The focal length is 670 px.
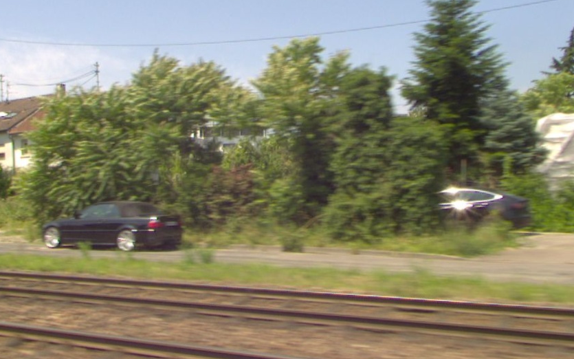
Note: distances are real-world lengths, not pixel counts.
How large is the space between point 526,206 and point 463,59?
7.18 metres

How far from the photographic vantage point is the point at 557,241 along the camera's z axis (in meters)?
18.8

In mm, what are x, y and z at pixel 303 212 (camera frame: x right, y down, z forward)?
(451, 925, 19847)

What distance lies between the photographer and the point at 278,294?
9.80m

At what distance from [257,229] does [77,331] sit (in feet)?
40.7

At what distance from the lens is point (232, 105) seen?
804 inches

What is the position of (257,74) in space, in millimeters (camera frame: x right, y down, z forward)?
(-879, -2896, 19595)

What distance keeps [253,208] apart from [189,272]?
8.18 m

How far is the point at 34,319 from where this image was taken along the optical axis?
8.30 metres

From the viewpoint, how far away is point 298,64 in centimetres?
2103

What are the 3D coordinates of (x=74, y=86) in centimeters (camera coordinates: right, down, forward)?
(-719, -303, 2242)

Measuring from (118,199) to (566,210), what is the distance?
14152mm

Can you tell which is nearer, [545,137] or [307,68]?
[307,68]

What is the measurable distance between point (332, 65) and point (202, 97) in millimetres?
4218

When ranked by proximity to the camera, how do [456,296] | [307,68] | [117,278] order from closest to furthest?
[456,296]
[117,278]
[307,68]

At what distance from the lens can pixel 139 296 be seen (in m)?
10.2

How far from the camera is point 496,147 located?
25.1 metres

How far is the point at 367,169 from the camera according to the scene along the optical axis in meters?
18.3

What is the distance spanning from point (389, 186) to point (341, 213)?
143 cm

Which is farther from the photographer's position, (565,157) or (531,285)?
(565,157)

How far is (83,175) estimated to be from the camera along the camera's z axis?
21.4 metres

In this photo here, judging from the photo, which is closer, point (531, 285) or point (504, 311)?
point (504, 311)

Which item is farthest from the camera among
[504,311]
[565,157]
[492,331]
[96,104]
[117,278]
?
[565,157]
